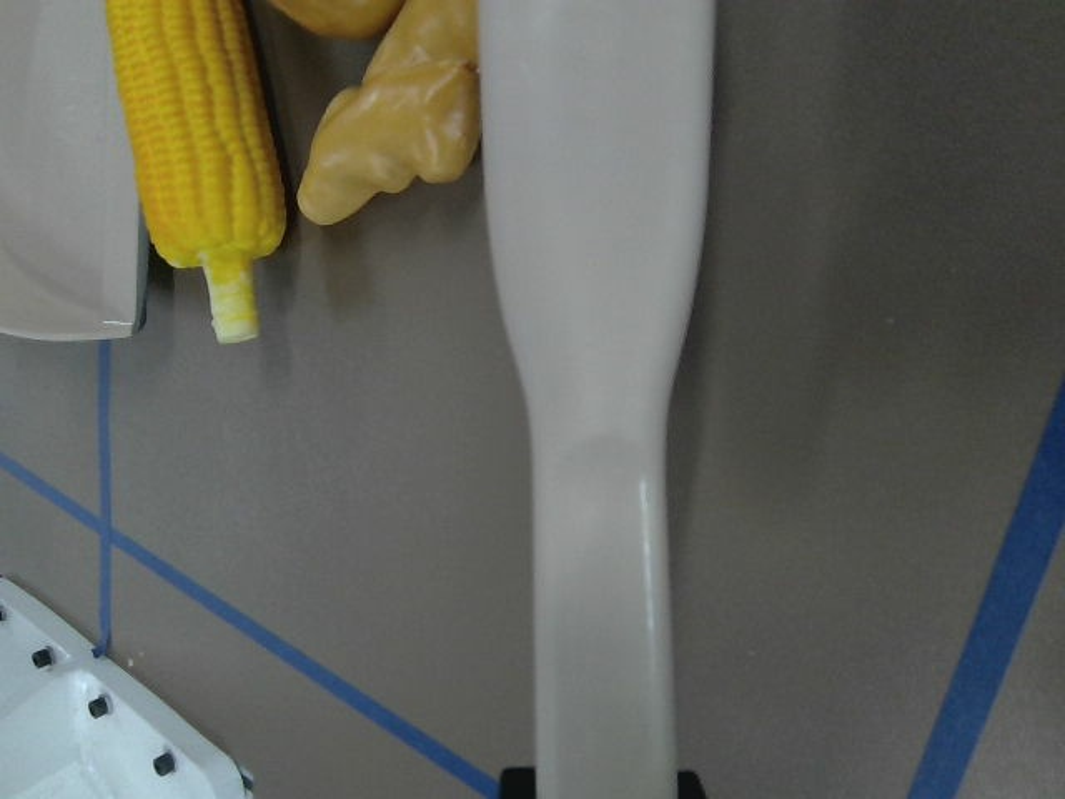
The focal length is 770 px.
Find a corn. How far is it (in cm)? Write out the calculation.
Pixel: (208, 175)
Opposite edges: (136, 178), (273, 151)
Apparent size = sqrt((273 - 136)**2 + (178 - 151)**2) = 140 px
Actual size ~ 4.8 cm
Depth = focal length * actual size / apparent size = 770 * 4.8 / 140 = 26.4 cm
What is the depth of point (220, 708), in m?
0.381
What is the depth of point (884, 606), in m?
0.200
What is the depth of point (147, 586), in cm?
40.1
